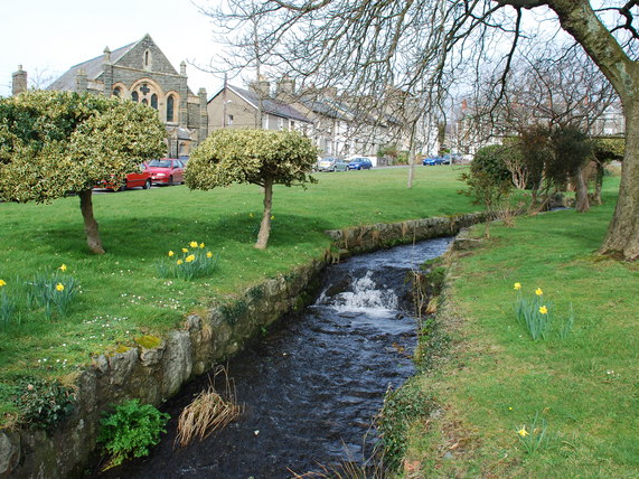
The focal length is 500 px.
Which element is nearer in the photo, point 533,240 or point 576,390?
point 576,390

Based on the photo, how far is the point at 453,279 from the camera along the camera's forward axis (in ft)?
30.3

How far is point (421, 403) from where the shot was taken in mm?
4516

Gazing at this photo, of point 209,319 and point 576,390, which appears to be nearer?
point 576,390

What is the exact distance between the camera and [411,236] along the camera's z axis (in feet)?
57.2

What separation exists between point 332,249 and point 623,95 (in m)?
7.37

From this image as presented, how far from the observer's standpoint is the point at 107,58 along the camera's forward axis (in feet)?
161

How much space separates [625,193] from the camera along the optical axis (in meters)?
8.67

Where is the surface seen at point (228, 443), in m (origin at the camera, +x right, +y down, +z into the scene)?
(-0.95, 2.15, 5.27)

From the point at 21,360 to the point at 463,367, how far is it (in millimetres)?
4371

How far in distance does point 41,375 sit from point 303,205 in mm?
14028

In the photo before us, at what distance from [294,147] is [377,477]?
6.82 m

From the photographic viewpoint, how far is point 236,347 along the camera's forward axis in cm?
760

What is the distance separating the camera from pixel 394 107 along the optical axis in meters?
12.1

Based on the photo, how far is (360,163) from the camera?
5423cm

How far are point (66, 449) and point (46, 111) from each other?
5337 millimetres

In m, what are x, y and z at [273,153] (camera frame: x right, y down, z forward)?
(-0.87, -1.63, 9.47)

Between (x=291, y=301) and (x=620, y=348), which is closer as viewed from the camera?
(x=620, y=348)

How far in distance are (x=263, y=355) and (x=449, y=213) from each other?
48.5 feet

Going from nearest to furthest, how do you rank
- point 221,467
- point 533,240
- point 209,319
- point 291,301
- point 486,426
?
point 486,426 → point 221,467 → point 209,319 → point 291,301 → point 533,240

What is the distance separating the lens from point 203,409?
5458 millimetres

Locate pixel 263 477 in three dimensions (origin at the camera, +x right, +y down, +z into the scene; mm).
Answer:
(-527, 2244, 4708)

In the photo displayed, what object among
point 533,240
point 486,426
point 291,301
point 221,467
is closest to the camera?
point 486,426
